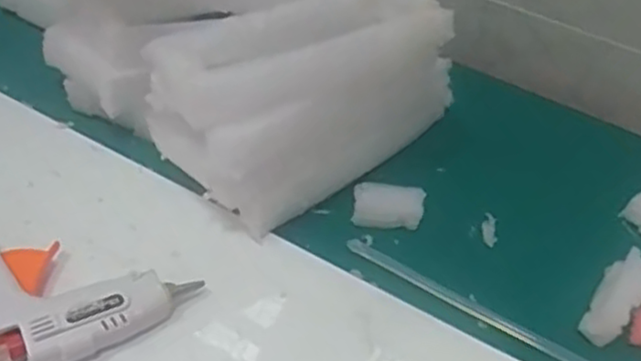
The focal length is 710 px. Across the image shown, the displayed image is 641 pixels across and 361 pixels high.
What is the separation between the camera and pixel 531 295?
48.3 cm

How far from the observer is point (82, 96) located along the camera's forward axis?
531mm

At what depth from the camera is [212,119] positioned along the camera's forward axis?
399mm

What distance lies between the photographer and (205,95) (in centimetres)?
39.1

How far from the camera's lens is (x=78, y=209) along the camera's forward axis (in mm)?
467

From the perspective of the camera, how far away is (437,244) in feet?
1.636

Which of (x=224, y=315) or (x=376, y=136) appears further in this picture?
(x=376, y=136)

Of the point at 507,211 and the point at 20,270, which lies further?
the point at 507,211

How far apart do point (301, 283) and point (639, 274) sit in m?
0.218

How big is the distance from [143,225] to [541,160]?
0.308 m

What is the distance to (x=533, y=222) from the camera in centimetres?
52.4

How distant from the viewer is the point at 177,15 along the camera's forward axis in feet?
1.645

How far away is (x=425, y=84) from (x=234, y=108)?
0.173 metres

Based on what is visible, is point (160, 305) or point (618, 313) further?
point (618, 313)

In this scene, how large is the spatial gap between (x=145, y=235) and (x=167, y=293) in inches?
2.47

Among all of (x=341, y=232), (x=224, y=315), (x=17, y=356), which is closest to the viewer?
(x=17, y=356)

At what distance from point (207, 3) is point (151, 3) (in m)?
0.043

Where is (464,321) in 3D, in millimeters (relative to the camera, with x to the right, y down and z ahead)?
(93, 90, 460)

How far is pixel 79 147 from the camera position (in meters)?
0.505

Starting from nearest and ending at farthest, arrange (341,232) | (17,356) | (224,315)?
(17,356) < (224,315) < (341,232)

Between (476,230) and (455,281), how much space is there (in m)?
0.048

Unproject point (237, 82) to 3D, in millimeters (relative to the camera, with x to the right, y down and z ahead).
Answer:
(-47, -55, 401)

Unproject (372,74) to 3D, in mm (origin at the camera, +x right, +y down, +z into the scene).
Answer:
(33, -67, 452)
